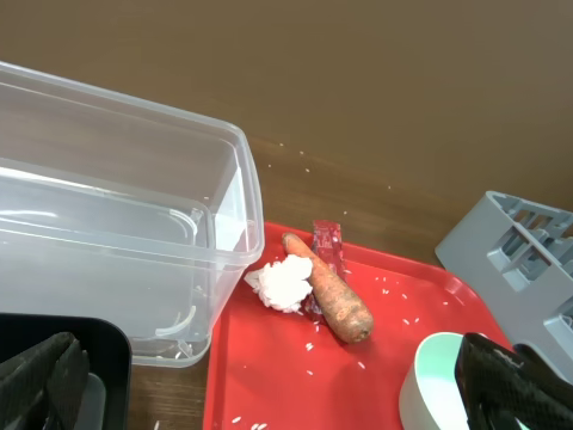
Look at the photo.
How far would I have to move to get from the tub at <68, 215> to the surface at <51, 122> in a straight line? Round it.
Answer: 0.08 m
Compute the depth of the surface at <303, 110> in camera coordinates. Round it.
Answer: 0.57 m
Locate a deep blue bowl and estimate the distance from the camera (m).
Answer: No deep blue bowl in this image
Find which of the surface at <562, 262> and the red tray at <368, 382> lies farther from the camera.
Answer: The surface at <562, 262>
